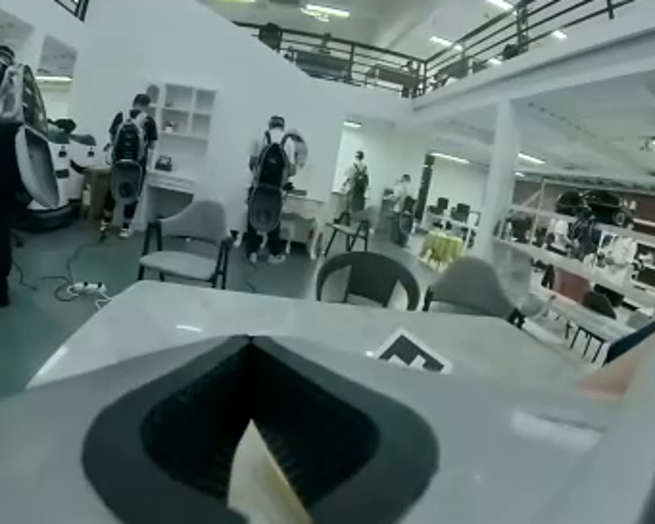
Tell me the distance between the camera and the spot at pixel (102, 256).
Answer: 6.8ft
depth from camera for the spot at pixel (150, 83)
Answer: 8.5ft
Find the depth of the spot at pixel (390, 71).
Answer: 14.7ft
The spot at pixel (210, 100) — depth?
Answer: 9.4ft
